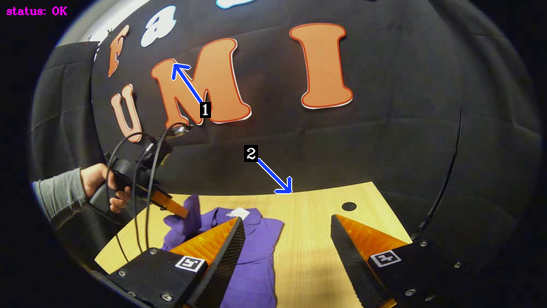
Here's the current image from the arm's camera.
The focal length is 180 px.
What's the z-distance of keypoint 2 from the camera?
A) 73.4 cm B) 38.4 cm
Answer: A)
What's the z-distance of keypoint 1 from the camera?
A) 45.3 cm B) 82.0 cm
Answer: A)
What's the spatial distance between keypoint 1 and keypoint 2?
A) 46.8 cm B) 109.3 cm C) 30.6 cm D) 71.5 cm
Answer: D)
